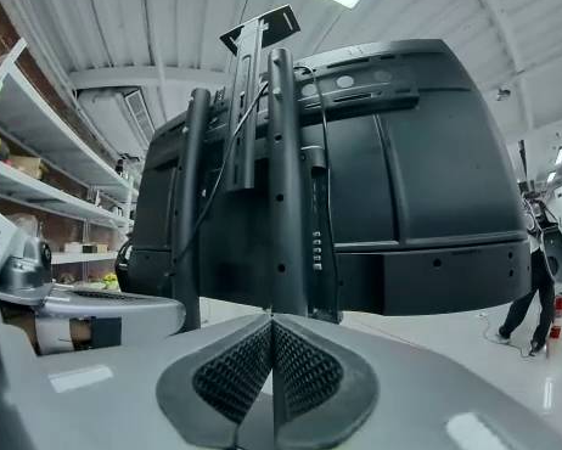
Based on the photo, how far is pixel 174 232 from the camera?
1.019 feet

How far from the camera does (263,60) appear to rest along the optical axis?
0.356m

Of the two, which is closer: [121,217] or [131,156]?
[121,217]

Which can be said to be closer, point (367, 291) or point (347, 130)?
point (367, 291)

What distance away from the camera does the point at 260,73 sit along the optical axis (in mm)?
346

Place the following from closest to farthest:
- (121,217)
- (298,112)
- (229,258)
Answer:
(298,112) → (229,258) → (121,217)

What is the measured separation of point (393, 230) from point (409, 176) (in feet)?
0.340

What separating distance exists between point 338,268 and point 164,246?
18.75 inches

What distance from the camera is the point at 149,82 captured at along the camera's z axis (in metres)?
1.260

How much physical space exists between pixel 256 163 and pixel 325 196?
0.516 ft

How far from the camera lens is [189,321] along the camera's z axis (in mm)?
290

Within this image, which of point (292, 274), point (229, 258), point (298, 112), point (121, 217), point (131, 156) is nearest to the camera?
point (292, 274)

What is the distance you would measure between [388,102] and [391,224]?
204mm

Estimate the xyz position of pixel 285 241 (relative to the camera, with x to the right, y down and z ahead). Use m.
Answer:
(0.005, 0.021, 0.232)

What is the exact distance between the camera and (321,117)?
286 millimetres

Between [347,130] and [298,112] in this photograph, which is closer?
[298,112]

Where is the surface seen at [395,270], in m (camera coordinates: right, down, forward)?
(0.179, 0.071, 0.258)

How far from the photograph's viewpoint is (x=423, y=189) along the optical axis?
10.96 inches

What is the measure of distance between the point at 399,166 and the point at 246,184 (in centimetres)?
28.3

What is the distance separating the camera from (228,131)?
1.136ft

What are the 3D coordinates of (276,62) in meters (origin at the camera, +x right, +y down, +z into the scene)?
(-0.005, -0.295, 0.268)

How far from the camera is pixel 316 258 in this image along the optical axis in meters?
0.314

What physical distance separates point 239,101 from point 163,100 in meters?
2.262
